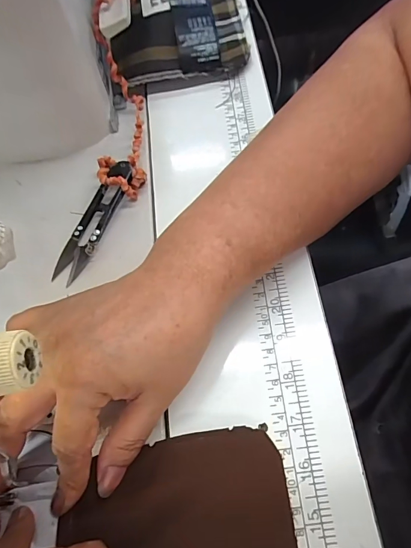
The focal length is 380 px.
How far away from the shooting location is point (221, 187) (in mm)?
233

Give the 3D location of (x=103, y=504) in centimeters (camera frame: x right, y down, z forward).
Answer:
(-5.5, 12.6, 20.0)

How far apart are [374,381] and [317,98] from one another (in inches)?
11.37

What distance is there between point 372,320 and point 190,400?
0.262m

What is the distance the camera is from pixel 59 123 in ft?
1.048

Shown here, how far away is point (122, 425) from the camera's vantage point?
0.202 meters

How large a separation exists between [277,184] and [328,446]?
15.2 centimetres

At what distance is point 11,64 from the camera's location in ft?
0.908

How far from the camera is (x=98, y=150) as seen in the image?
338 mm

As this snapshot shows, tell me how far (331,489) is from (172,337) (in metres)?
0.120

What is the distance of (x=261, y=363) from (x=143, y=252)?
0.391 feet

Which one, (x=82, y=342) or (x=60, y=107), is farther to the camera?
(x=60, y=107)

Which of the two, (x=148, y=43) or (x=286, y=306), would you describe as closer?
(x=286, y=306)

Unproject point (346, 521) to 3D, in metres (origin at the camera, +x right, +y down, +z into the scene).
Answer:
(0.074, 0.130, 0.186)

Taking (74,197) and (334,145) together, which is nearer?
(334,145)

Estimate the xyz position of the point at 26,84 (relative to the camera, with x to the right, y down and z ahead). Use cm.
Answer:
(-12.5, -13.0, 29.0)

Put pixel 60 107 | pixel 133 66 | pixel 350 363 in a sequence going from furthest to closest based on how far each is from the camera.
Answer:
pixel 350 363
pixel 133 66
pixel 60 107

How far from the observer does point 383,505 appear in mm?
366

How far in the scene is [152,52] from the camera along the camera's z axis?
361 millimetres

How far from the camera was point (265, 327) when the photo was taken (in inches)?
9.64

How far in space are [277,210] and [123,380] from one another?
12.6 cm

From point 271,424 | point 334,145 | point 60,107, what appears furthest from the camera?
point 60,107

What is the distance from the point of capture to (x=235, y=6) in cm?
40.7
